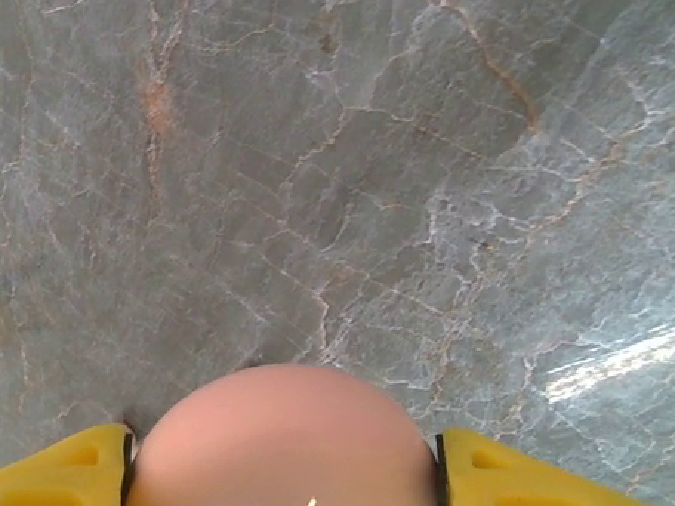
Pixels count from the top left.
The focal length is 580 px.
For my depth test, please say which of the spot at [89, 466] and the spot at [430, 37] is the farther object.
The more distant is the spot at [430, 37].
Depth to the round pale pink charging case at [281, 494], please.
It's 7.5 centimetres away.
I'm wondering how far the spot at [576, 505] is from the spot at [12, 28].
They're about 19.2 centimetres apart.
